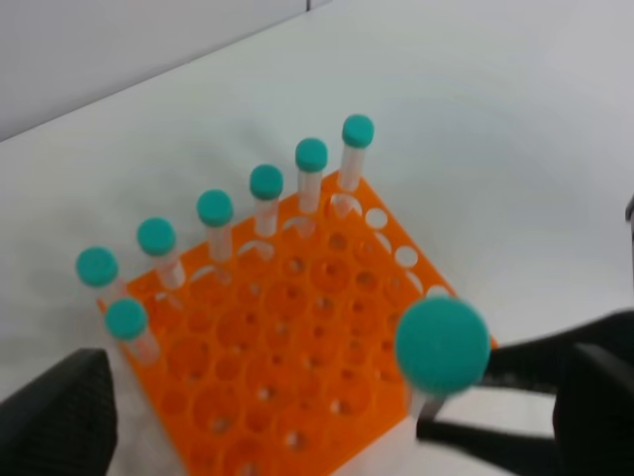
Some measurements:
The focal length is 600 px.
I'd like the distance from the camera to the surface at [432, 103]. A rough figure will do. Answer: 55 cm
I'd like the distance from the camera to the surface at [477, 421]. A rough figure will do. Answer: 42 cm
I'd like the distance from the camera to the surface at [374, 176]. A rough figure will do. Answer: 51 cm
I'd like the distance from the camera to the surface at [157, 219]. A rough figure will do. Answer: 34 cm
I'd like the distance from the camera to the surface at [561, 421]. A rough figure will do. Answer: 11 cm
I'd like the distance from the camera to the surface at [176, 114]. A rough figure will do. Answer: 52 cm
